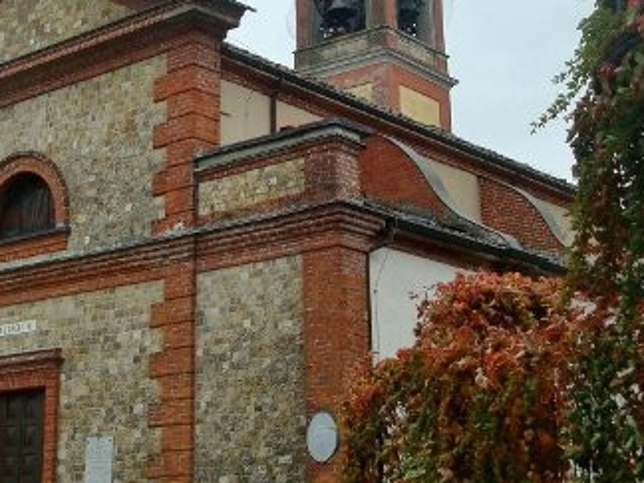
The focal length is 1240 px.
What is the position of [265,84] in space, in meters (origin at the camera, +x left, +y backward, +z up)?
(0.79, -17.20, 2.19)

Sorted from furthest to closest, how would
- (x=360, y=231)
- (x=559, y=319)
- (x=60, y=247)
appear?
(x=60, y=247)
(x=360, y=231)
(x=559, y=319)

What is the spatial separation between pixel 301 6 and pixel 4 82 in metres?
13.9

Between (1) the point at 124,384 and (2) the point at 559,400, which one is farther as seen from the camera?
(1) the point at 124,384

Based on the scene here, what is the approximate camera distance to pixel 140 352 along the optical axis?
15.4 m

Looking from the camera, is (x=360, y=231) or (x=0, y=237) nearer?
(x=360, y=231)

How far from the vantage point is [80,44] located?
1688 cm

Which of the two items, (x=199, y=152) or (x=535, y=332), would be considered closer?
(x=535, y=332)

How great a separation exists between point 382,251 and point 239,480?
3.08m

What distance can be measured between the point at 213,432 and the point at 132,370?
1.57 metres

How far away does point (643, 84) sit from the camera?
5.13 meters

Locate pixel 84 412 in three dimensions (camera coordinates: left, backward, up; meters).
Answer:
(3.05, -15.88, -2.19)

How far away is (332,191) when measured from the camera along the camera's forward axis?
14.0 meters

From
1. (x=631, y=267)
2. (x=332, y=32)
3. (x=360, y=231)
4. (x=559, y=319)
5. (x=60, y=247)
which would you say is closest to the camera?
(x=631, y=267)

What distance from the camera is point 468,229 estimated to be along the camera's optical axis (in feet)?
53.2

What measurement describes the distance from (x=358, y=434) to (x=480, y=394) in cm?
121

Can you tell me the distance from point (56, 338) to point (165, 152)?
9.70 feet

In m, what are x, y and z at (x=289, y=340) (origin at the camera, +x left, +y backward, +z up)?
(0.37, -14.08, -1.12)

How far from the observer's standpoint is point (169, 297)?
15192 millimetres

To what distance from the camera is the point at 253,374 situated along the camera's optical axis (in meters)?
14.3

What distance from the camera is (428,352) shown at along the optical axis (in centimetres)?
750

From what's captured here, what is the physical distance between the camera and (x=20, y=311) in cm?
1700

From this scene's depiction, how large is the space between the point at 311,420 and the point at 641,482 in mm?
7335
